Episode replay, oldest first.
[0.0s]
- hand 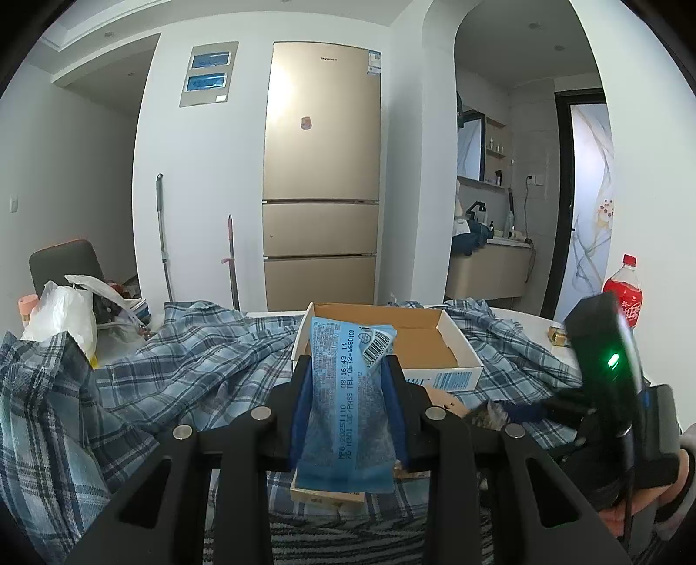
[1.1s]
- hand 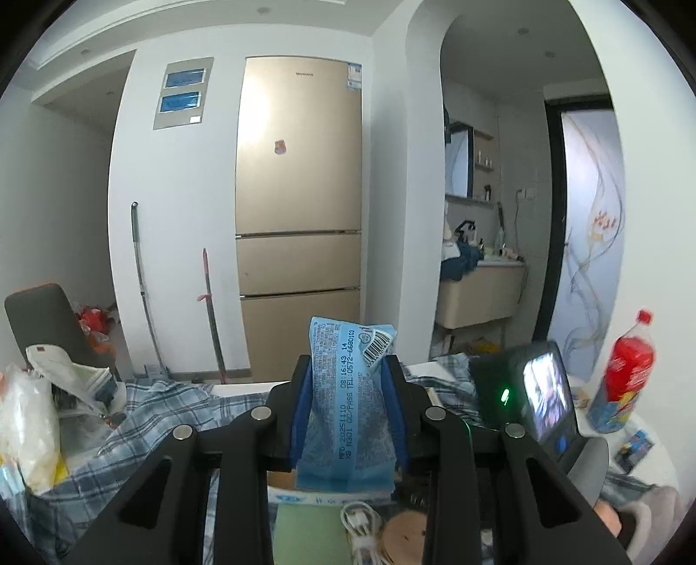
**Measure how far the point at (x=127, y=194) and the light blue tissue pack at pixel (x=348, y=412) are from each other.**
Roughly 5.9 feet.

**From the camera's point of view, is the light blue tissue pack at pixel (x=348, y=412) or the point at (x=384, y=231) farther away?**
That's the point at (x=384, y=231).

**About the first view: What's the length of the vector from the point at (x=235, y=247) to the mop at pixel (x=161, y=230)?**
It comes to 1.7 feet.

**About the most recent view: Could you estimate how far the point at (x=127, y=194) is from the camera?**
Looks like 3.7 feet.

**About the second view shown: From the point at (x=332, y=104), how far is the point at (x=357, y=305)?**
roughly 3.0 feet

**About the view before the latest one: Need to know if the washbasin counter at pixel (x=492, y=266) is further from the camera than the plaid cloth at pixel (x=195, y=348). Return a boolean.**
True

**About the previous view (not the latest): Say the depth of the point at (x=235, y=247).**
5.1 feet or so.

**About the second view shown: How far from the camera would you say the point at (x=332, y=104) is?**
The depth is 3.1 feet.

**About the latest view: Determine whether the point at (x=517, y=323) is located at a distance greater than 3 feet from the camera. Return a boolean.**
True

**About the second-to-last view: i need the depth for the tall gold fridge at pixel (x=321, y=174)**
It's about 3.5 feet away.

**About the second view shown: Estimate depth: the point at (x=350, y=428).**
The point at (x=350, y=428) sits about 0.3 feet away.

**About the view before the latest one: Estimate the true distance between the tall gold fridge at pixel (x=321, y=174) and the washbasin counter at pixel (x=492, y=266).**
Looks like 3.9 feet.

